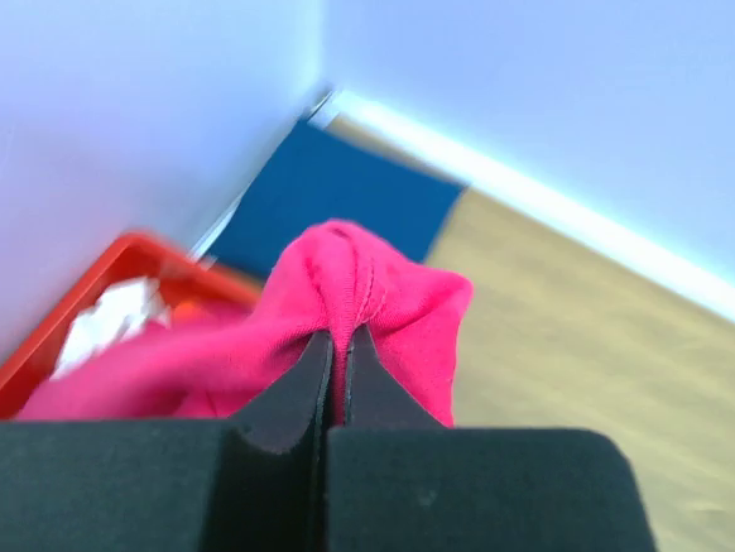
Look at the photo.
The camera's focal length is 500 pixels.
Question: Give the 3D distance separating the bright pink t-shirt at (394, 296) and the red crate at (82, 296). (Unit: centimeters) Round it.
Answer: 37 cm

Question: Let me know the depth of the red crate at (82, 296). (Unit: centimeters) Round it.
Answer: 42 cm

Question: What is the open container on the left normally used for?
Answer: Holding or storing things.

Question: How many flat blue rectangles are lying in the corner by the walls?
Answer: There is one flat blue rectangle.

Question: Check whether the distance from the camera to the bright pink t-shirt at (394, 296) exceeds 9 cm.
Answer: Yes

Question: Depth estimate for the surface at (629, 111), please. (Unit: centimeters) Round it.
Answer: 48 cm

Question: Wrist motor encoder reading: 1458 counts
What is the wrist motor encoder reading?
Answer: The wrist motor encoder reads 1458 counts.

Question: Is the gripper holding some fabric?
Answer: Yes, it is.

